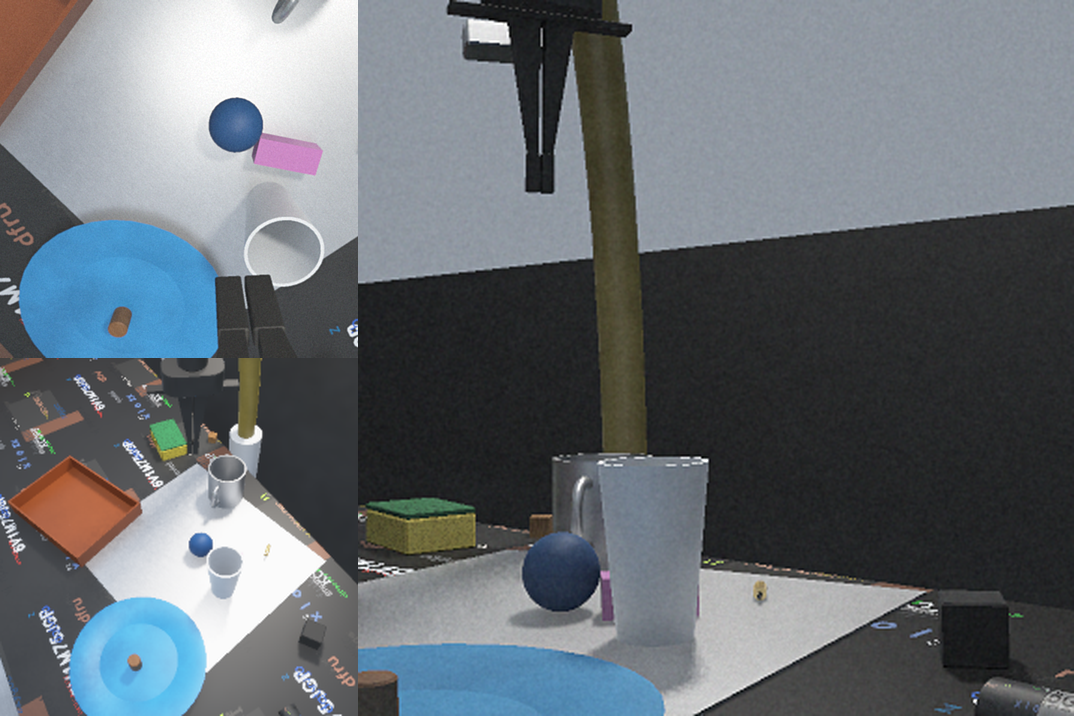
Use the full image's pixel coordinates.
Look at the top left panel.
1. How far away does the ball at x=235, y=125 sit from the point where this was shot? In centimeters, please. No need to be exact.
around 37 cm
2. Which is farther away in this picture, the plate at x=114, y=277 or the block at x=287, y=153?
the plate
3. Depth reading at the cylinder at x=120, y=321? In centimeters, please. No need to be exact.
around 49 cm
4. Let me know the depth of the cup at x=280, y=239. In centimeters, please. No need to be exact.
around 42 cm
5. Is the spot at x=302, y=159 more distant from the camera than 90 cm? Answer yes or no.
no
6. Camera distance of the spot at x=51, y=207? In centimeters, please. No need to be exact.
around 49 cm
7. Please determine how far apart the spot at x=217, y=186 and the cup at x=280, y=239 are. In centimeters, please. No need to be exact.
around 9 cm
